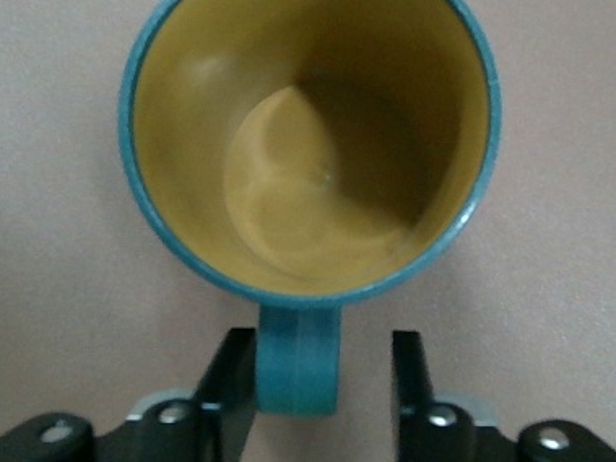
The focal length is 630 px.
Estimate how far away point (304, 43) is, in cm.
19.6
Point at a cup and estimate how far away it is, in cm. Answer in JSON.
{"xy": [309, 101], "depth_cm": 22.8}
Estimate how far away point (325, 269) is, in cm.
21.4
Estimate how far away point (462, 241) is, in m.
0.223
